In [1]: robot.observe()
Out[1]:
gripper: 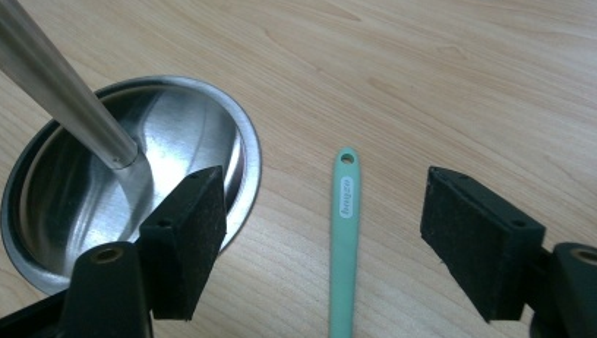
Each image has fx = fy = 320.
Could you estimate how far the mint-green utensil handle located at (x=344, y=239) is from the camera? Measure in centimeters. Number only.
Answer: 16.3
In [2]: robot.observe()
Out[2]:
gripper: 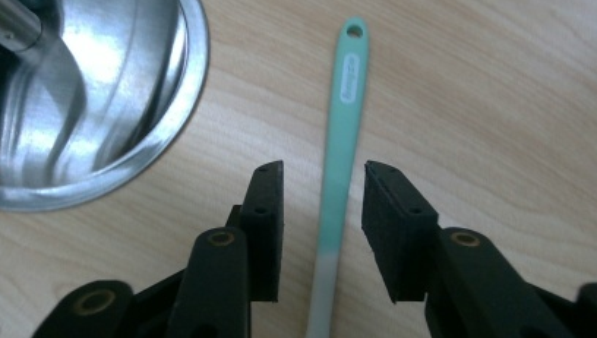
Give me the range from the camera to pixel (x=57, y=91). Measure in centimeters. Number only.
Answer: 14.6
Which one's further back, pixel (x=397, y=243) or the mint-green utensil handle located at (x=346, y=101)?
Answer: mint-green utensil handle located at (x=346, y=101)
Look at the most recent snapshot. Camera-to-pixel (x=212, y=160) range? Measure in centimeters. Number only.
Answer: 14.4
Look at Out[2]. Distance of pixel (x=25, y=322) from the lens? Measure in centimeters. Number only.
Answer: 13.1
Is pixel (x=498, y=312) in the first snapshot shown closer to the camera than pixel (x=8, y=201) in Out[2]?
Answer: yes
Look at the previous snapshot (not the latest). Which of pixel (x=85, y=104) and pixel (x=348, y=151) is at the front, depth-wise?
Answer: pixel (x=85, y=104)
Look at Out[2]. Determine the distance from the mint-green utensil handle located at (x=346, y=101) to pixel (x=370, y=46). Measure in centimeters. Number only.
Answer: 3.3
